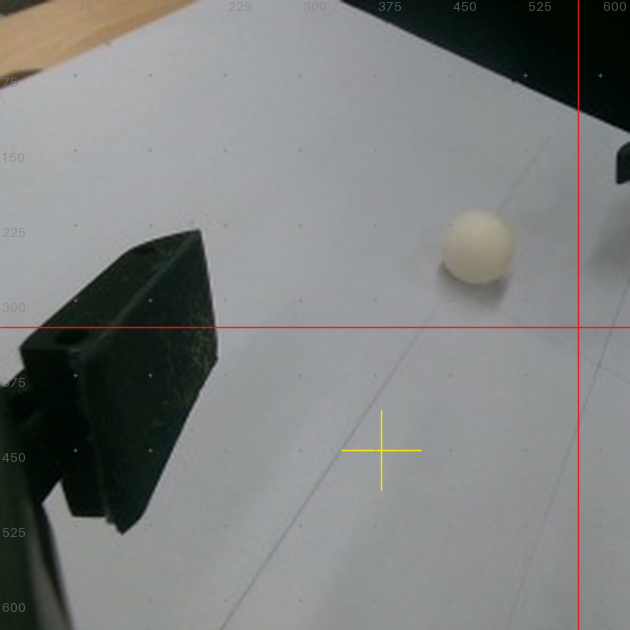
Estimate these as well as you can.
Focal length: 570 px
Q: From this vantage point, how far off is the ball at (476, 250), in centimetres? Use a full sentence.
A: The ball at (476, 250) has a depth from the camera of 30.1 cm.
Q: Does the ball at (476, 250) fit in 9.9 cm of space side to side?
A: Yes.
